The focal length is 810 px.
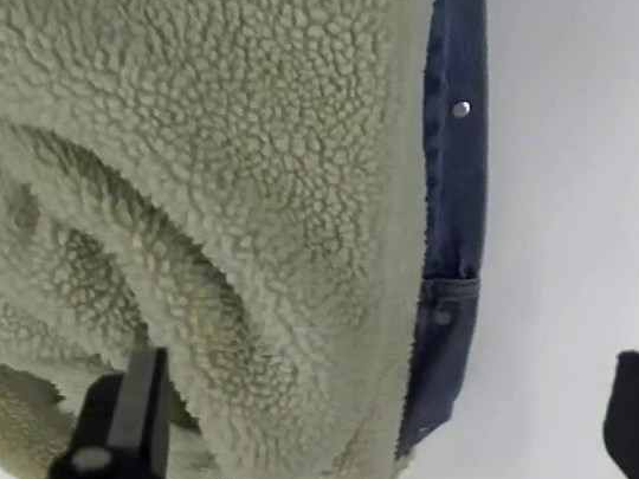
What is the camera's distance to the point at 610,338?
20.19 inches

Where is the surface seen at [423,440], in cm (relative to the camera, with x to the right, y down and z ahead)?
(6.7, 13.4, 54.4)

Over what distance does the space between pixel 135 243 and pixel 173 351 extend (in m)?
0.042

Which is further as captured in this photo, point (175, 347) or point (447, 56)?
point (447, 56)

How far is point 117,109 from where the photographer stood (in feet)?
0.872

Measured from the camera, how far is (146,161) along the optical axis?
26.9 centimetres

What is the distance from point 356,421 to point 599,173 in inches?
8.88

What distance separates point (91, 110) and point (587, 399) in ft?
1.268

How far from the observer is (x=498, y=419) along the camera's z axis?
53.7cm

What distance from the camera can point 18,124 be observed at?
1.020 feet

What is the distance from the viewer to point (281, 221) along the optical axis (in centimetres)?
28.8

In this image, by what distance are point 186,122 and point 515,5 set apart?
0.752 ft

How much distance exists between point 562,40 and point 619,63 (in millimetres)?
32

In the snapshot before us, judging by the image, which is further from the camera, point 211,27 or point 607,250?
point 607,250

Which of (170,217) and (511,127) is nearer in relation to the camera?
(170,217)

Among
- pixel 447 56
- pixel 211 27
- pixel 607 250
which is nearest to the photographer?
pixel 211 27

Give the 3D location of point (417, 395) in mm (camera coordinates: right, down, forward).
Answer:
(59, 97, 506)

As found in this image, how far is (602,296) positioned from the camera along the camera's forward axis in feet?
1.646

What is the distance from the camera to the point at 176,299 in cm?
28.6

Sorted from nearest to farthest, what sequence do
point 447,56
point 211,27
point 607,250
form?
point 211,27 → point 447,56 → point 607,250

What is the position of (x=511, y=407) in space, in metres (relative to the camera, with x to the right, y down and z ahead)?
(0.121, 0.108, 0.533)

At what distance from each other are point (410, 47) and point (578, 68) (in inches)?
6.88

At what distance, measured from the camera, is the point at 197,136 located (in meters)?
0.272
